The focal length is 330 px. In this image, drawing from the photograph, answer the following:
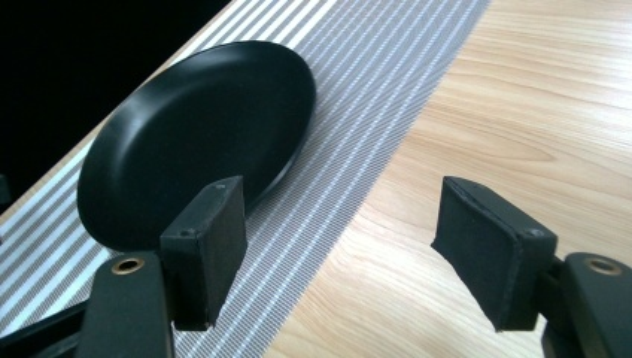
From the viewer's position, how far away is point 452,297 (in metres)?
0.16

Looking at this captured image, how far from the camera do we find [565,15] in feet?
0.79

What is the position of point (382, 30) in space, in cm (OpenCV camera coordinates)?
(6.1, -13.5, 29.5)

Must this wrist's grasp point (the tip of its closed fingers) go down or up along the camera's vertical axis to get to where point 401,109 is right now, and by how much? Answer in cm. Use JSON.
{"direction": "up", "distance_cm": 5.7}

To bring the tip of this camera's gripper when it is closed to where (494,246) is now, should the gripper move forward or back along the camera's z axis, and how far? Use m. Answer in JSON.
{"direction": "back", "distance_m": 0.037}

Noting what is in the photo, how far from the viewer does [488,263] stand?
0.08m

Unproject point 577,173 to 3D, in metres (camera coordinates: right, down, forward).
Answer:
(0.144, -0.003, 0.177)

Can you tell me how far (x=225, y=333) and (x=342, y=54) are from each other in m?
0.24

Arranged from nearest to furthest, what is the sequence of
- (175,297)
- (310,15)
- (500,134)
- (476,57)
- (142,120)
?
(175,297) → (500,134) → (476,57) → (142,120) → (310,15)

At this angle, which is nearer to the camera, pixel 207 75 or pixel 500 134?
pixel 500 134

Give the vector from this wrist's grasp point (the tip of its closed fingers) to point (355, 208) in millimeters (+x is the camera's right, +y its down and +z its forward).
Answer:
(17, 12, 94)

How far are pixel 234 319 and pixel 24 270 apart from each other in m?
0.21

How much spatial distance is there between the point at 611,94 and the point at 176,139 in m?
0.32

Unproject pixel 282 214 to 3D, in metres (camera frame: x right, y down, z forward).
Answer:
(-0.022, 0.024, 0.220)

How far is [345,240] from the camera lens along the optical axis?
0.20 meters

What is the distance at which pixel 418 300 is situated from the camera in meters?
0.17

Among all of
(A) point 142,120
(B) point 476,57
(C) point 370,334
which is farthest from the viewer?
(A) point 142,120

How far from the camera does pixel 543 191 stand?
0.18m

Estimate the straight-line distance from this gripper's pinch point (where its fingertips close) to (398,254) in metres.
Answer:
0.09

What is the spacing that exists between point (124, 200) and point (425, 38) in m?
0.28

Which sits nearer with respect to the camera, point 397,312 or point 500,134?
point 397,312

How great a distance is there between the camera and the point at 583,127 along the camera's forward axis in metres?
0.19

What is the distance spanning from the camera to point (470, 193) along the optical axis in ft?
0.29

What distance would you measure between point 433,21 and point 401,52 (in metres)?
0.04

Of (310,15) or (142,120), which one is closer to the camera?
(142,120)

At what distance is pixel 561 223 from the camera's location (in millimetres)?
166
